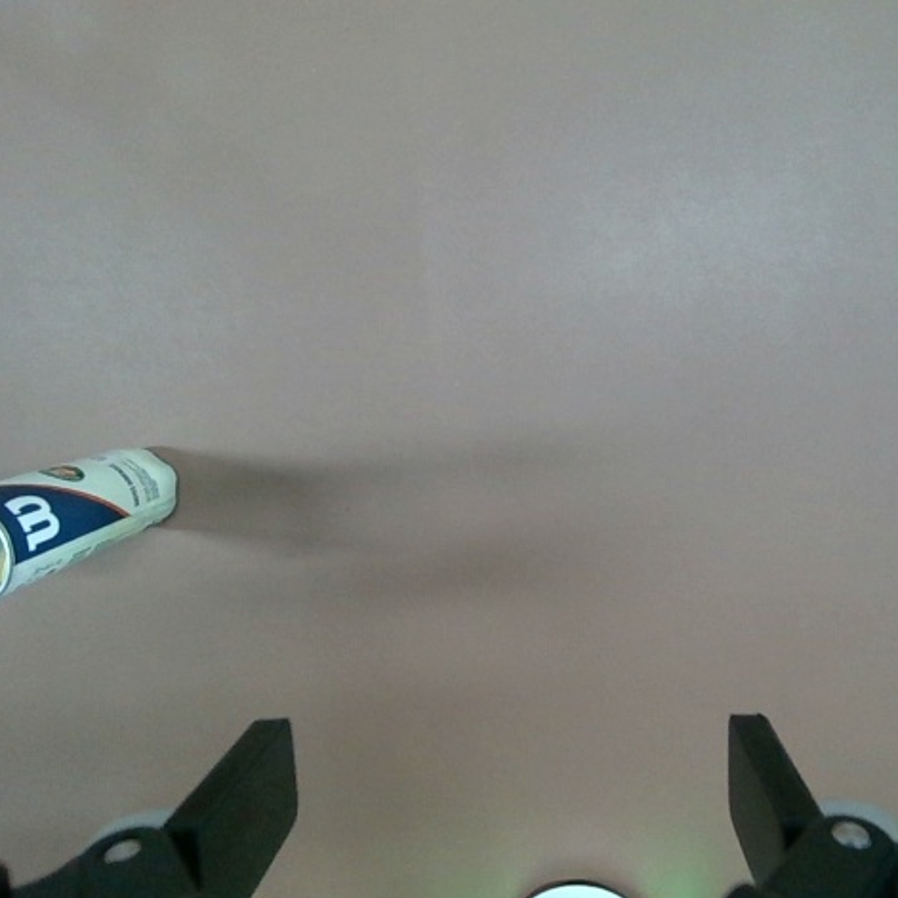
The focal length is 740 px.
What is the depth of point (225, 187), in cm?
61.5
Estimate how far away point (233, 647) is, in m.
0.688
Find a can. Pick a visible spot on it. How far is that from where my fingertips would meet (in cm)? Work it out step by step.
Where the fingertips would meet: pixel (512, 729), depth ≈ 16.4 cm
Can: pixel (29, 525), depth ≈ 47.7 cm
Forward = object depth - fingertip depth = 47.7 - 16.4 = 31.3 cm
Right of the fingertips ≈ -33.6 cm
Down from the fingertips ≈ -1.8 cm
Total distance = √(forward² + right² + down²) = √(31.3² + (-33.6)² + (-1.8)²) = 46.0 cm
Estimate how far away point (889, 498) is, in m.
0.639
